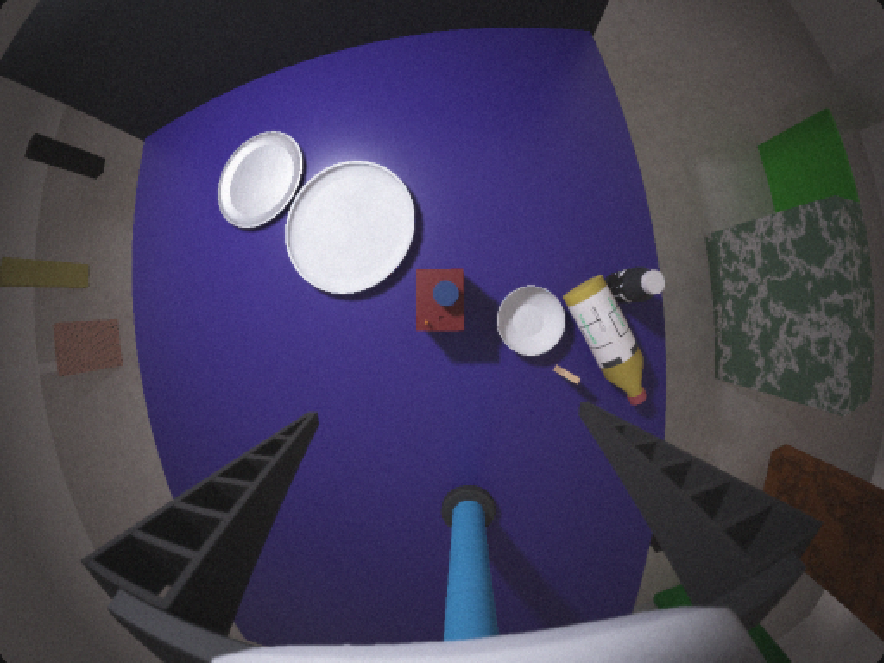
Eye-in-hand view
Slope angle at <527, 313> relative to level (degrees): 2
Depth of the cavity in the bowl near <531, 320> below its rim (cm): 3
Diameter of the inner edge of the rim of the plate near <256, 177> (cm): 18
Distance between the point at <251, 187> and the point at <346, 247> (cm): 24
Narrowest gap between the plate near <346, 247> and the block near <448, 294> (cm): 4
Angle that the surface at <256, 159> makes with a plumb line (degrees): 89
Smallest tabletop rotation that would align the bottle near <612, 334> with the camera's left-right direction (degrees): 59
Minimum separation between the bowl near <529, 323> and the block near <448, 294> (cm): 5
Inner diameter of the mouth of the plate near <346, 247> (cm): 21
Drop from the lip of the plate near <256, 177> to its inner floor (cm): 1
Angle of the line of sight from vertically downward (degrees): 5
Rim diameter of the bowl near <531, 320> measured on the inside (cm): 10
